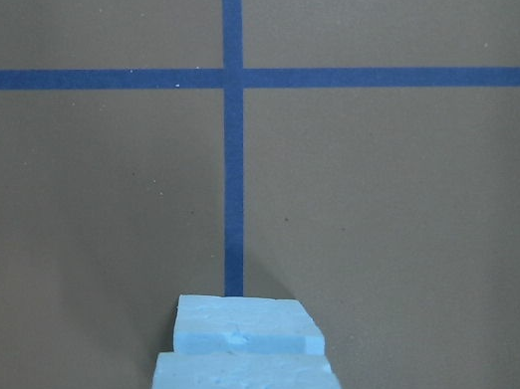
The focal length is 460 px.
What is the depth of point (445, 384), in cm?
25.2
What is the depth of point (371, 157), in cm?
24.2
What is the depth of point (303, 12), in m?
0.24
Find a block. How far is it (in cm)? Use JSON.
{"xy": [212, 323], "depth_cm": 20.3}
